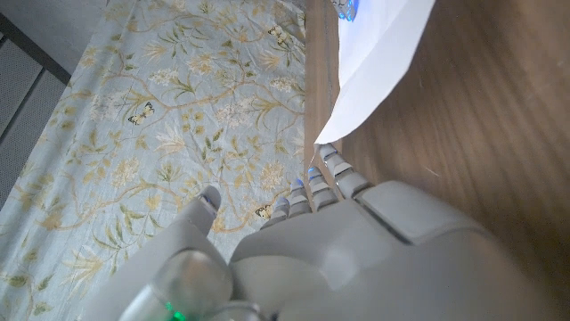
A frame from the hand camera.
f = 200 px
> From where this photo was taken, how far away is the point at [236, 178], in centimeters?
59.2
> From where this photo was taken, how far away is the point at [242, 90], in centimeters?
70.7
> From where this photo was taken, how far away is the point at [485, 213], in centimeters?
9.9
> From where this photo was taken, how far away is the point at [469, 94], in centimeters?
11.3
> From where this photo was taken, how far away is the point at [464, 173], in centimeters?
11.2
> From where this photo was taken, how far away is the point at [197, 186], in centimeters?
57.8
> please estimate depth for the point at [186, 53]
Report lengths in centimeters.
75.0
